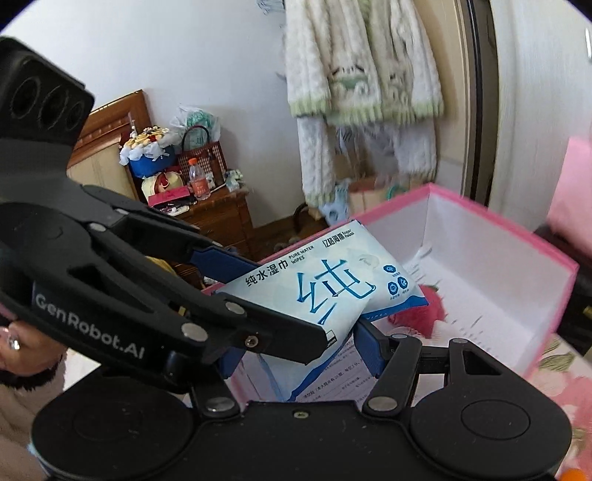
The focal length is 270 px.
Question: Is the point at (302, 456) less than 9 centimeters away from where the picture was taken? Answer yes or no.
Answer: Yes

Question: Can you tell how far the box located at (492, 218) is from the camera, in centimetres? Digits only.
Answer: 23.6

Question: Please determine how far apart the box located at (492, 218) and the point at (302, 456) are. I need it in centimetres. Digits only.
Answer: 29.2

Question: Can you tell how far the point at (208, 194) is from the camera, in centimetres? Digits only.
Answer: 104.4

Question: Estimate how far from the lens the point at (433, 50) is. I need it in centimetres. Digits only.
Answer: 71.2

